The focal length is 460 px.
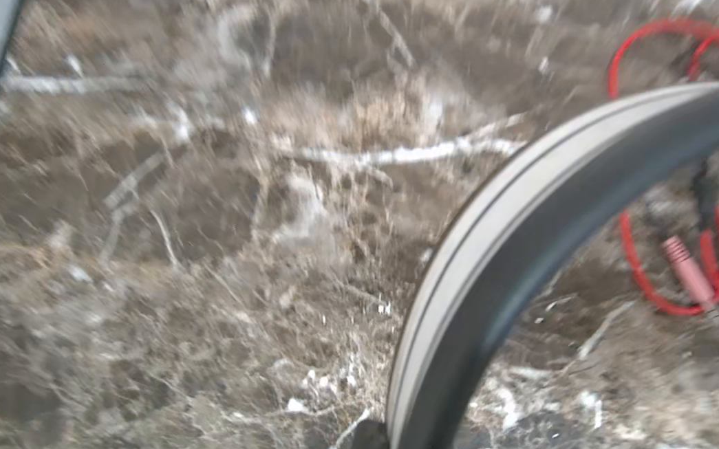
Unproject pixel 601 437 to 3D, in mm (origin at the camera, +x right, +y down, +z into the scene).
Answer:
(129, 105, 244)

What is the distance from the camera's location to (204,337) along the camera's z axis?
0.278 m

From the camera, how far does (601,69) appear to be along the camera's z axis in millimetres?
270

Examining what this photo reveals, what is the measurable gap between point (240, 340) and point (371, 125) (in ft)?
0.460

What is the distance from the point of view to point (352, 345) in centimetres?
26.7

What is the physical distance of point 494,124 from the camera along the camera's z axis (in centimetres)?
27.4

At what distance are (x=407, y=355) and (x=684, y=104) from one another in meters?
0.056

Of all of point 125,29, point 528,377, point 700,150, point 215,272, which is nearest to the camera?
point 700,150

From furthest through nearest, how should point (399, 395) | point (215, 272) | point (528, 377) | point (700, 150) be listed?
point (215, 272) → point (528, 377) → point (399, 395) → point (700, 150)

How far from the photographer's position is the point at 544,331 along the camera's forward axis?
0.835ft

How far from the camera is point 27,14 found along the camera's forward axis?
32.5cm

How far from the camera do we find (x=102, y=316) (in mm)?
288

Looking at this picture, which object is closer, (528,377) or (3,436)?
(528,377)

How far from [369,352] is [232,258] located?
9.6cm

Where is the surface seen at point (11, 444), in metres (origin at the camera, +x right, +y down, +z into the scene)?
(-0.192, 0.113, 0.284)

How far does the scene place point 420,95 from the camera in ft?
0.926

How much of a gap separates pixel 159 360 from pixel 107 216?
0.291ft

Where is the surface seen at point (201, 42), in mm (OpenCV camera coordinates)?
(-103, -113, 306)

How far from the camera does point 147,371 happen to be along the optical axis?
0.919 feet

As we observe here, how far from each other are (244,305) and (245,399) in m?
0.048

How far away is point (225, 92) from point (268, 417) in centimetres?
18.4

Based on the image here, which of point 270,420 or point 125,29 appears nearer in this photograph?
point 270,420
